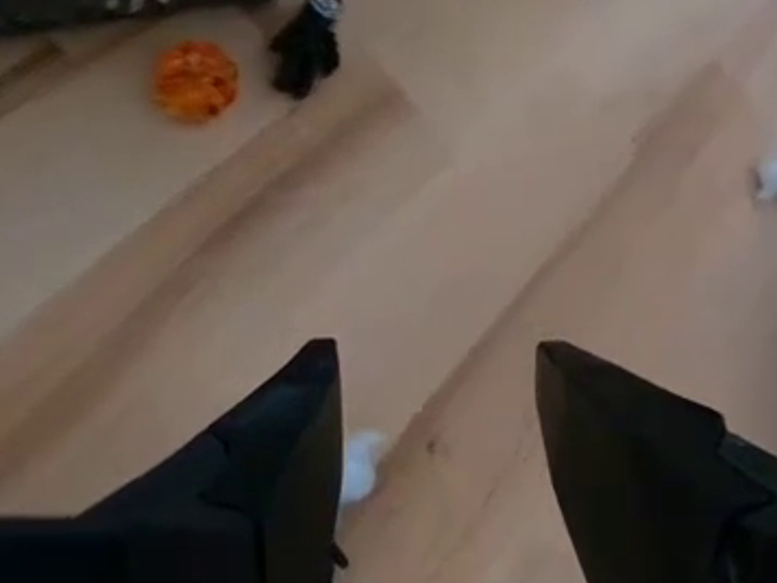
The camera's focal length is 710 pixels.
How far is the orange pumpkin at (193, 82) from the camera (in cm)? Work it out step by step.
Real size ≈ 2.2 cm
Edge pixels: (155, 82), (236, 82)
Apparent size = 236 - 155 = 81 px
Distance from the camera = focal length · real size / apparent size = 710 · 2.2 / 81 = 19.3 cm
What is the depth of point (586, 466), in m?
0.087
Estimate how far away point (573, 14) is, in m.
0.275
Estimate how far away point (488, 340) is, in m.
0.225
